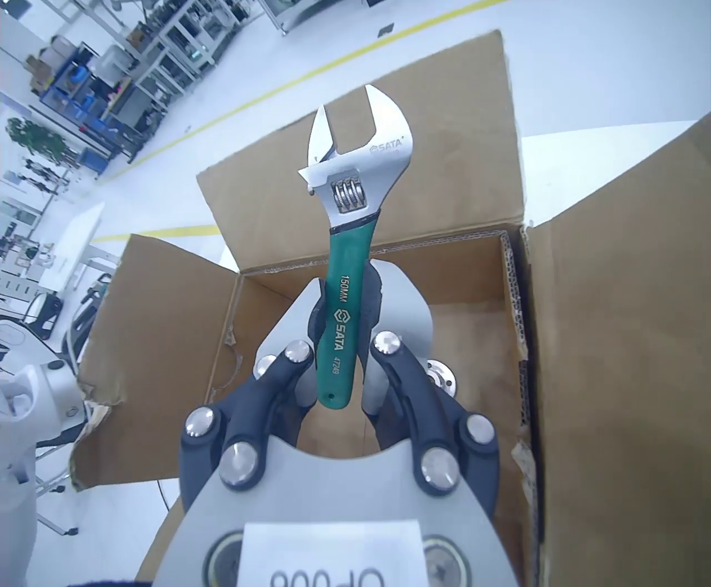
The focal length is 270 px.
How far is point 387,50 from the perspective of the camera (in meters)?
1.68

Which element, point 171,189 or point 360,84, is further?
point 171,189

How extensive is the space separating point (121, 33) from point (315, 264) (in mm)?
6499

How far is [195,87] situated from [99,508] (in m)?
5.19

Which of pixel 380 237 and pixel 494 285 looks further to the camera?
pixel 494 285

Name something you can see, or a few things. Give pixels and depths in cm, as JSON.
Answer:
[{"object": "wrench", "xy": [356, 166], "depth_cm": 11.1}, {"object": "open box", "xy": [167, 312], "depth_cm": 25.8}]

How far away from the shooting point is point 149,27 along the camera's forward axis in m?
3.61

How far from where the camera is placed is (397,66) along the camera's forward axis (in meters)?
1.57

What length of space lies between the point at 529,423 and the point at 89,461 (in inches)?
13.14

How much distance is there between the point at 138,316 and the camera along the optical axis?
243 millimetres

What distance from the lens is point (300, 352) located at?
0.09 m

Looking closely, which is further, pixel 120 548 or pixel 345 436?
pixel 120 548

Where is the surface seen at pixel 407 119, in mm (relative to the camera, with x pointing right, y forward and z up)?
(46, 182, 117)

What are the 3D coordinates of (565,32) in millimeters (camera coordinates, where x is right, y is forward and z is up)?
(1026, 1052, 1164)

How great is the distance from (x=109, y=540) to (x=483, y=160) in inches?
97.50

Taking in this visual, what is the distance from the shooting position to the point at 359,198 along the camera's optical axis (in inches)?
4.56

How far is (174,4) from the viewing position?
341.3 centimetres

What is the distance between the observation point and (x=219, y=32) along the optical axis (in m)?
3.87
